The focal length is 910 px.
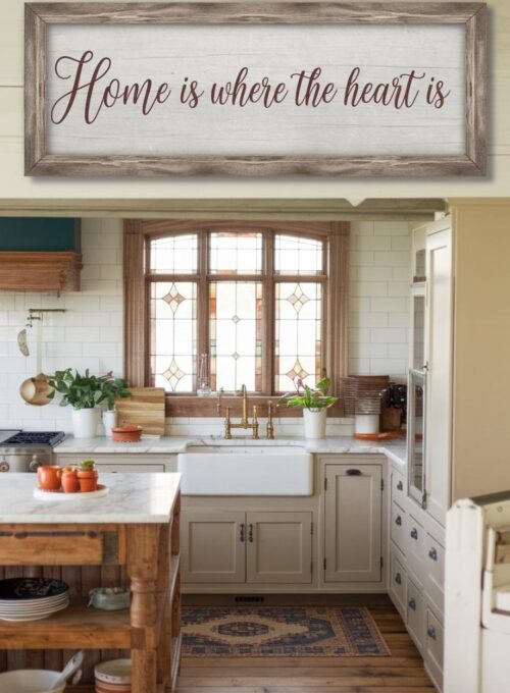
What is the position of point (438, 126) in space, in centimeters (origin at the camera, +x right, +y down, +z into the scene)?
(44, -53, 218)

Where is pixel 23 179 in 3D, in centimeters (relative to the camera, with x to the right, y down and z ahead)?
(-56, -40, 220)

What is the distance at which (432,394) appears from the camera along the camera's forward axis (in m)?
4.95

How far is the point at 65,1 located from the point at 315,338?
5.27m

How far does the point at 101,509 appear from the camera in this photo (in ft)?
12.2

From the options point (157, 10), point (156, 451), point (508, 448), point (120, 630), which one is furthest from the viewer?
point (156, 451)

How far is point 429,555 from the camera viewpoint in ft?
16.5

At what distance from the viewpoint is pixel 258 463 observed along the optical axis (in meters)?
6.42

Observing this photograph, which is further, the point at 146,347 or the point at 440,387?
the point at 146,347

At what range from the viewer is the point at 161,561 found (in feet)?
12.6

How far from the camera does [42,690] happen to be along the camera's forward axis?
12.9 feet

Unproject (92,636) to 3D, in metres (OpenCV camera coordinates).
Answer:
(-0.66, 1.17, 3.68)

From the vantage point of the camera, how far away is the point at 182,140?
218 cm

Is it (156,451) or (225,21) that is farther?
(156,451)

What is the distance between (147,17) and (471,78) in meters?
0.78

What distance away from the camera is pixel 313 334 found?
7277mm

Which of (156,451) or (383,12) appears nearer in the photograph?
(383,12)

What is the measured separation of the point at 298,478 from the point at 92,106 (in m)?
4.55

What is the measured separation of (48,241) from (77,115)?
4623 millimetres

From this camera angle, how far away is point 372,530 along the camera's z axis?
21.2 feet

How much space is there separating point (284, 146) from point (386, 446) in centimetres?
454

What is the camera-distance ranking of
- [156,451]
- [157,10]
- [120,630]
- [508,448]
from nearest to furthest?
[157,10] < [120,630] < [508,448] < [156,451]

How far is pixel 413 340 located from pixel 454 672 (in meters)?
2.34
